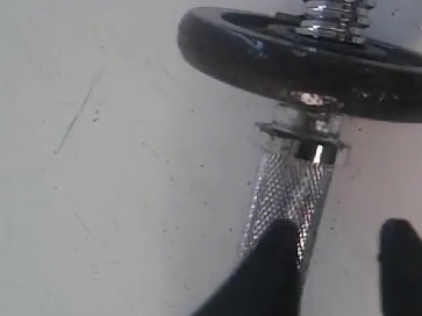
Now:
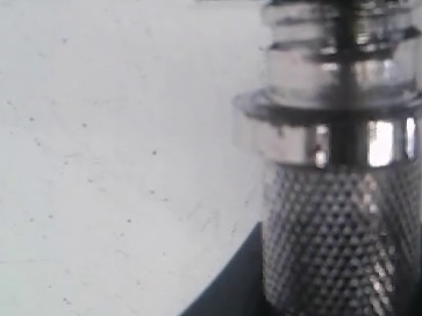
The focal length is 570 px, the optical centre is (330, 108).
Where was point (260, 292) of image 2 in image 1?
on the gripper
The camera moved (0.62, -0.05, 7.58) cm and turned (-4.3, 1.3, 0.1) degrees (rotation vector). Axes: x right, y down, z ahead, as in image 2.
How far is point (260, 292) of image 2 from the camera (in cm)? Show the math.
Same point in image 1: it moves with the camera, so can't triangulate
Estimated depth: about 8.8 cm
